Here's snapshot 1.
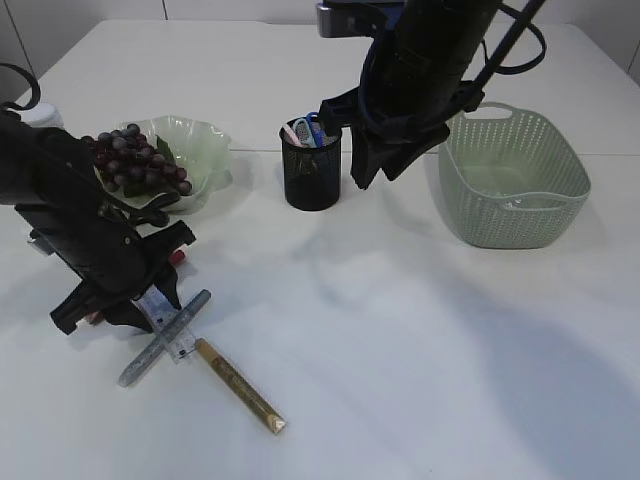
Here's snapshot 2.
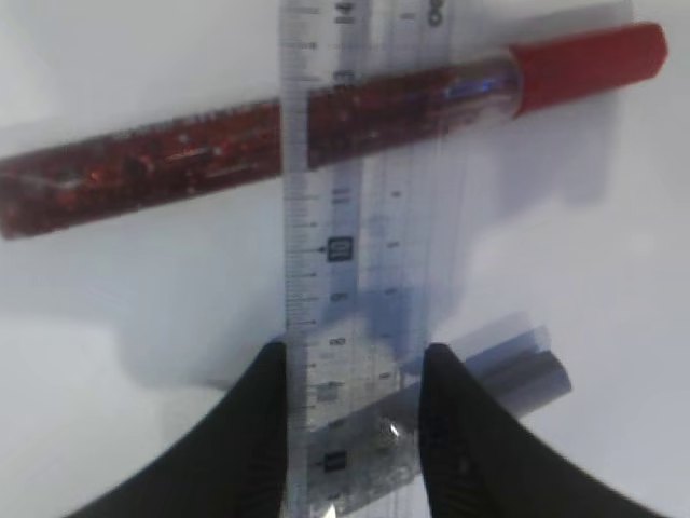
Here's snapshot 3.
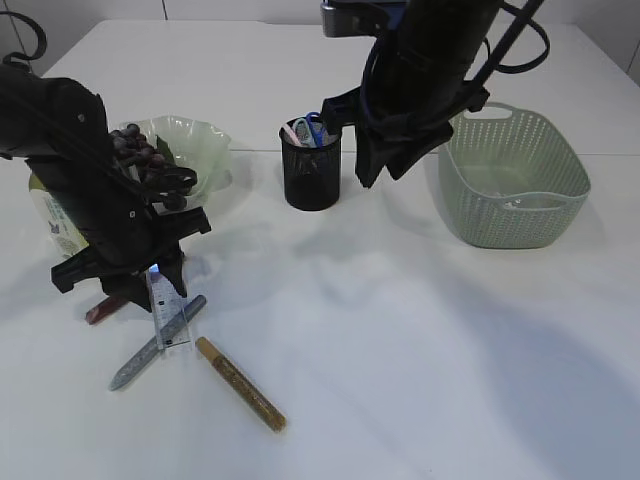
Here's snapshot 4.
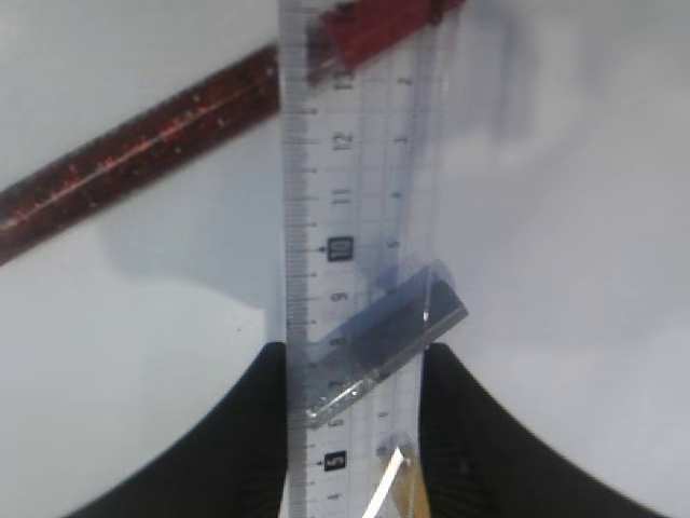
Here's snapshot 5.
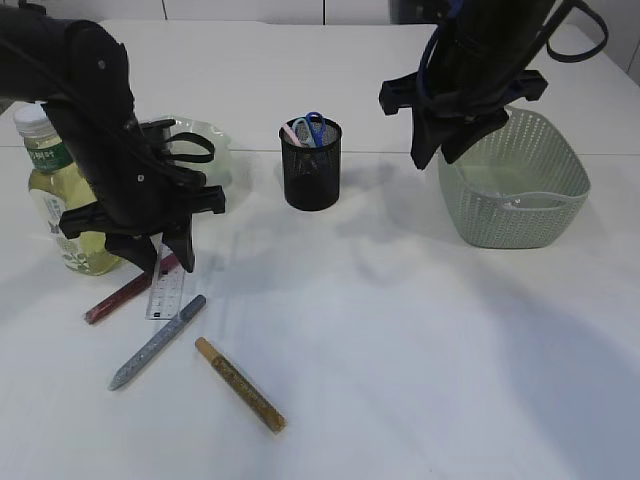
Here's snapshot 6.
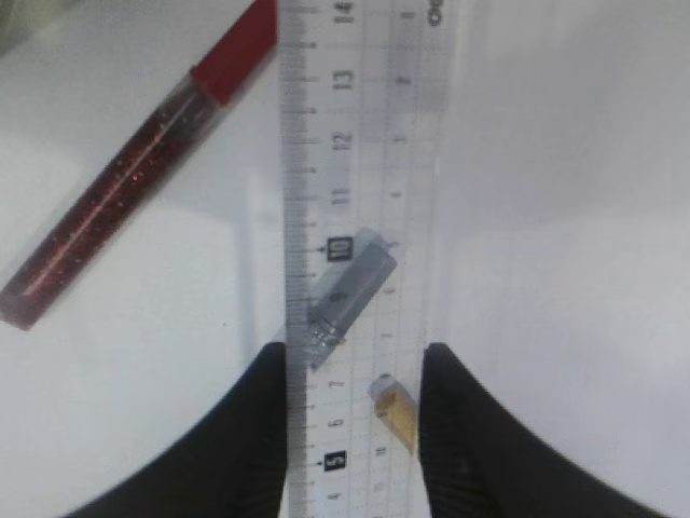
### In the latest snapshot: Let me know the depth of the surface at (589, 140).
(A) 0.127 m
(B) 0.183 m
B

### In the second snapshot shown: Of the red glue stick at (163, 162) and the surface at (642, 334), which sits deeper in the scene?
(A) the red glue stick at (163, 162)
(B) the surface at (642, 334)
B

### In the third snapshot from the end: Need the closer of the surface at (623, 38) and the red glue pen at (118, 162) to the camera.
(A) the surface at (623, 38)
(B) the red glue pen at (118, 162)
B

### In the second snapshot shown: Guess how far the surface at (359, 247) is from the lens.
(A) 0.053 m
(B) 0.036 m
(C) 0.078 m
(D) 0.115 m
D

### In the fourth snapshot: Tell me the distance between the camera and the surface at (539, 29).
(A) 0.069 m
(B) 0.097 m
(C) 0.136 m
C

